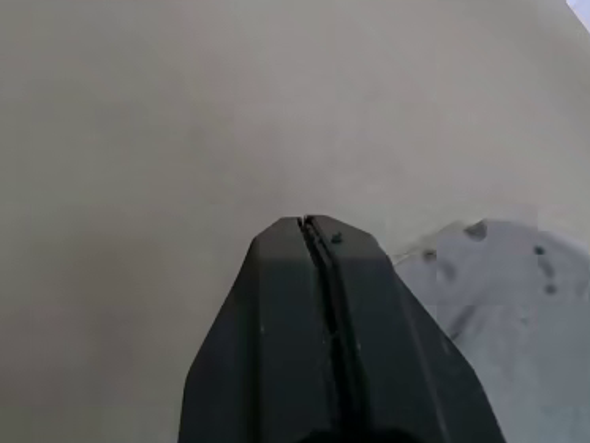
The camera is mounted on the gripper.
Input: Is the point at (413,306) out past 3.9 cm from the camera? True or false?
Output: true
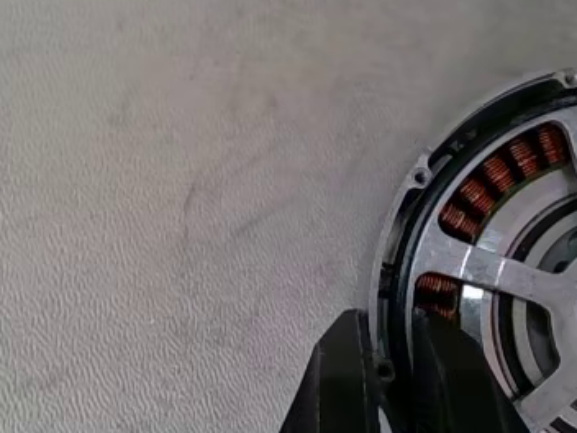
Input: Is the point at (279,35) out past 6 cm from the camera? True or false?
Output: true
